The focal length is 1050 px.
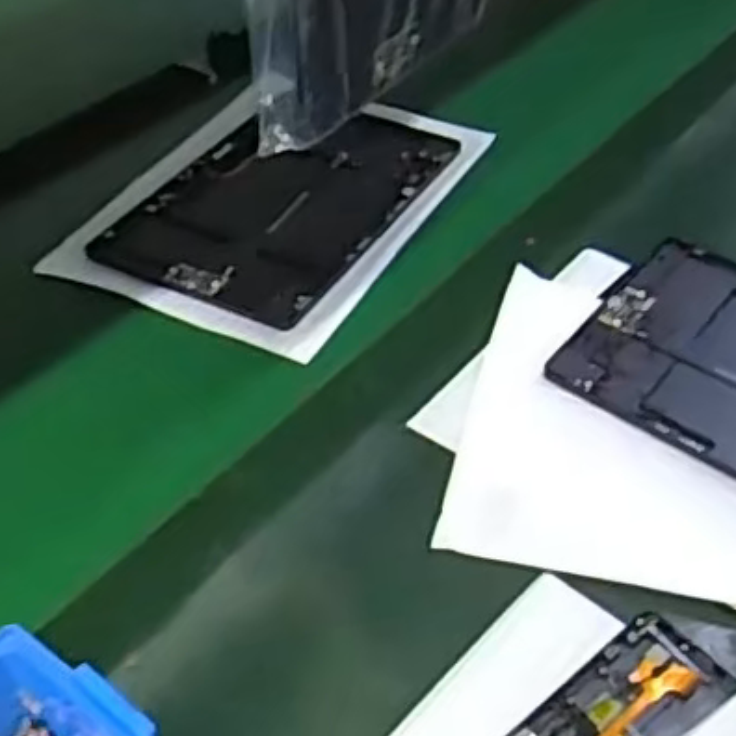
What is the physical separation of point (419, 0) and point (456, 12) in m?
0.054

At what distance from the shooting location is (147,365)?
2.027ft

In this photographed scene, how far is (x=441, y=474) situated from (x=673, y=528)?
12.0cm

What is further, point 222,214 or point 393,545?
point 222,214

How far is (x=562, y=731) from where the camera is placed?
444mm

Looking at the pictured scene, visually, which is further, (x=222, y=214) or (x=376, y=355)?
(x=222, y=214)

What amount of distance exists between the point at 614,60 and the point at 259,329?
19.97 inches

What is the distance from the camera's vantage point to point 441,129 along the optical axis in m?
0.792

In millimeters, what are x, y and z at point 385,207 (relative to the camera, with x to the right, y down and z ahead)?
(13, -110, 717)

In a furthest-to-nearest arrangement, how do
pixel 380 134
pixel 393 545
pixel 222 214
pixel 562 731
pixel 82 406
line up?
pixel 380 134 > pixel 222 214 > pixel 82 406 > pixel 393 545 > pixel 562 731

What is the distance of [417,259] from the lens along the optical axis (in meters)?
0.672

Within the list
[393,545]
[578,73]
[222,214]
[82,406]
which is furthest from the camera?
[578,73]

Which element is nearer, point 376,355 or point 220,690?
point 220,690

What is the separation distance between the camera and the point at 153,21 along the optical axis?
1036 mm

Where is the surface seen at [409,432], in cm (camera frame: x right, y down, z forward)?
(2.3, 3.4, 56.4)

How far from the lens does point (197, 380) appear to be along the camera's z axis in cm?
61.1

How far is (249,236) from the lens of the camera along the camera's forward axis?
698 mm

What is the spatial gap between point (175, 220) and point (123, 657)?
334 mm

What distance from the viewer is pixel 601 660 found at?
46.5 cm

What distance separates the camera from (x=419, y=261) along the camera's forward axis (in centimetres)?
67.0

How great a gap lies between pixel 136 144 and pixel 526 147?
29.0 cm

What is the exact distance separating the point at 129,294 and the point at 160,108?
244 millimetres

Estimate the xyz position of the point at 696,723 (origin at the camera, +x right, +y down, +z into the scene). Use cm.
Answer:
(14.2, 15.4, 44.7)
